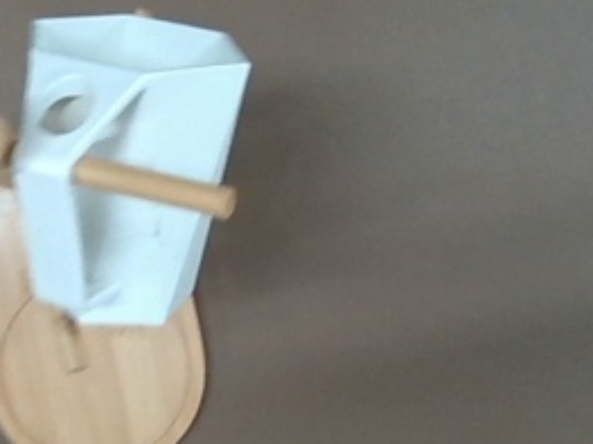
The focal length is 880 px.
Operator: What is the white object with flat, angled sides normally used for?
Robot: Holding drinks
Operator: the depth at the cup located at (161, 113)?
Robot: 29.6 cm
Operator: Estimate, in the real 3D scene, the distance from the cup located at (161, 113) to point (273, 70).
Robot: 26.5 cm
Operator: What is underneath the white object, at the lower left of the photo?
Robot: A round wooden base
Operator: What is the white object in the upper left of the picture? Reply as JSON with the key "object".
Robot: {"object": "mug"}
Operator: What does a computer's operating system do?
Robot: It manages the computer's hardware and lets other programs run.
